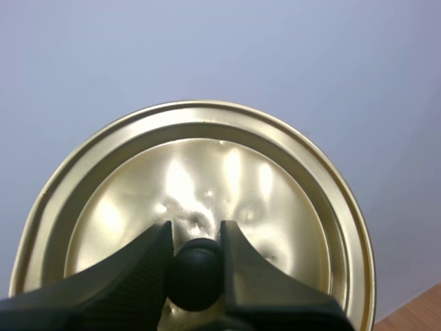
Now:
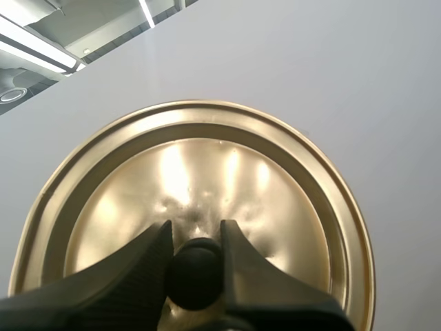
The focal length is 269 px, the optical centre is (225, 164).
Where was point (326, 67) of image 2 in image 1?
out of view
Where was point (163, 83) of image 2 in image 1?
out of view
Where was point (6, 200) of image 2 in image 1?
out of view
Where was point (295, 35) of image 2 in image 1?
out of view
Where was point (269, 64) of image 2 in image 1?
out of view
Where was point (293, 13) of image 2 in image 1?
out of view
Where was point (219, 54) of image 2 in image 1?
out of view
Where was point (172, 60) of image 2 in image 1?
out of view
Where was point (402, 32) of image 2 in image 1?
out of view
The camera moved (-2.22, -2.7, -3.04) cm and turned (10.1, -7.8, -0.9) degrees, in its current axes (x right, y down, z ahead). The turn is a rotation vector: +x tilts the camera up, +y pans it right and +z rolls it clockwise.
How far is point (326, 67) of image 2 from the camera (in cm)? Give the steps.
Same point in image 1: out of view, so can't triangulate
Depth by eye ~ 33.0 cm
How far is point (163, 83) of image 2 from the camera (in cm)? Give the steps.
Same point in image 1: out of view, so can't triangulate
Depth by eye ~ 32.7 cm
